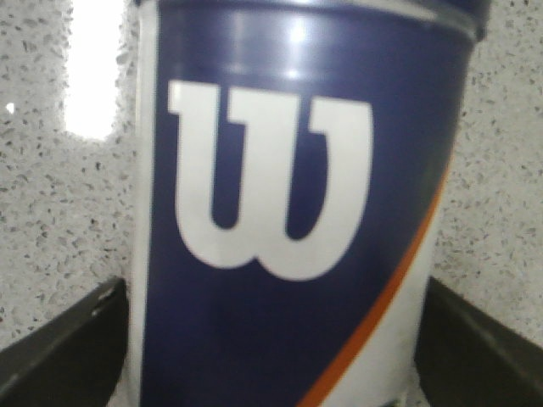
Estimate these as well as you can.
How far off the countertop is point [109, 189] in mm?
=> 0
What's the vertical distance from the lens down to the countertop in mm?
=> 138
